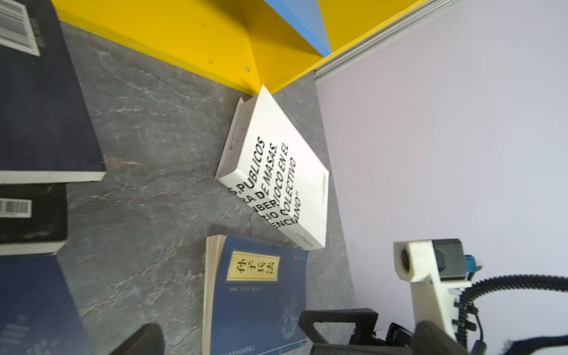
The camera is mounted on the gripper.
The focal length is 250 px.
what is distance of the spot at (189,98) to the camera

32.7 cm

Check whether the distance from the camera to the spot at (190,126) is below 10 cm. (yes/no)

No

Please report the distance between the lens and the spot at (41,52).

17.9 cm

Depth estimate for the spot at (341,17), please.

38.7 cm

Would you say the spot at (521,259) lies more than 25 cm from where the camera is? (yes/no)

Yes

